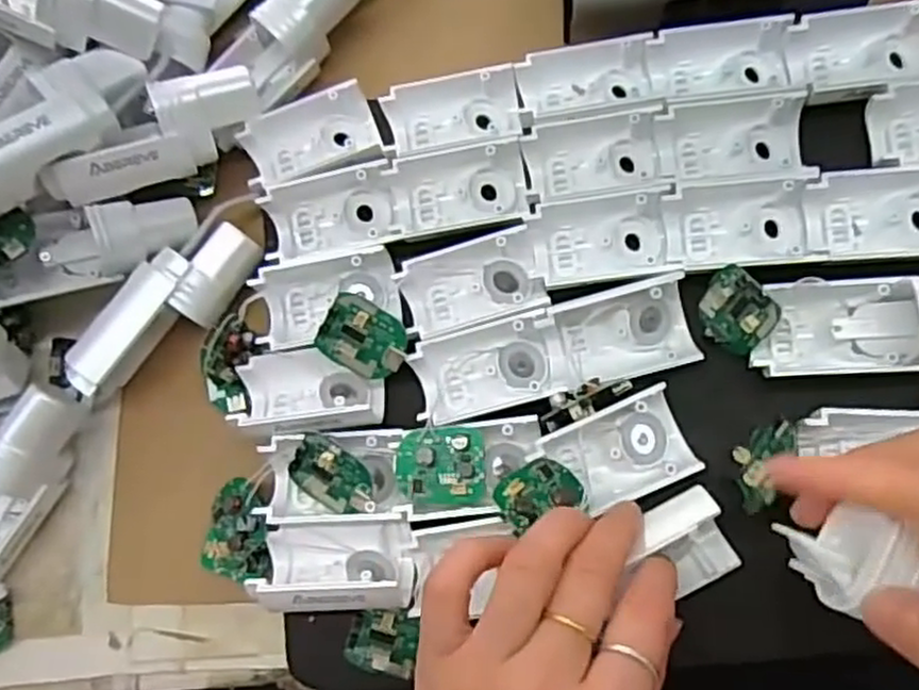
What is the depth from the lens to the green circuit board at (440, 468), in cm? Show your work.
Opposite edges: (394, 468), (485, 468)
Physical size parallel to the image plane ≈ 3.4 cm
Size in pixels = 485 - 394 = 91 px
Focal length ≈ 770 px
Distance = focal length × physical size / size in pixels = 770 × 3.4 / 91 = 28.8 cm
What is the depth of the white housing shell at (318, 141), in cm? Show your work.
Opposite edges: (249, 156), (372, 114)
Physical size parallel to the image plane ≈ 5.7 cm
Size in pixels = √((372 - 249)² + (156 - 114)²) = 130 px
Distance = focal length × physical size / size in pixels = 770 × 5.7 / 130 = 33.8 cm
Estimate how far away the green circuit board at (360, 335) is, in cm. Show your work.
Opposite edges: (325, 317), (404, 361)
Physical size parallel to the image plane ≈ 3.6 cm
Size in pixels = √((404 - 325)² + (361 - 317)²) = 90 px
Distance = focal length × physical size / size in pixels = 770 × 3.6 / 90 = 30.8 cm
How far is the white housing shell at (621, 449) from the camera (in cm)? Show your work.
Opposite edges: (538, 446), (665, 386)
Physical size parallel to the image plane ≈ 5.3 cm
Size in pixels = √((665 - 538)² + (446 - 386)²) = 140 px
Distance = focal length × physical size / size in pixels = 770 × 5.3 / 140 = 29.1 cm
